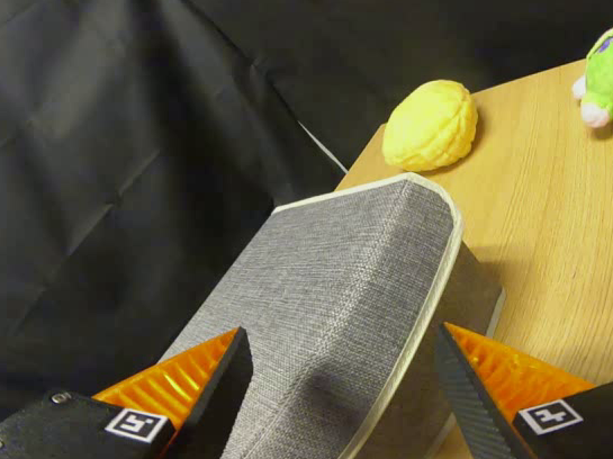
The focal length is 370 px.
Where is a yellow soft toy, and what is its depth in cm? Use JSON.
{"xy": [427, 138], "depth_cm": 52.7}
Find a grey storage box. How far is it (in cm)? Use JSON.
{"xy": [353, 273], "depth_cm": 21.8}
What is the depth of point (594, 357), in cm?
20.1
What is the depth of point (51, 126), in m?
0.798
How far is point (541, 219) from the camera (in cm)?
36.0
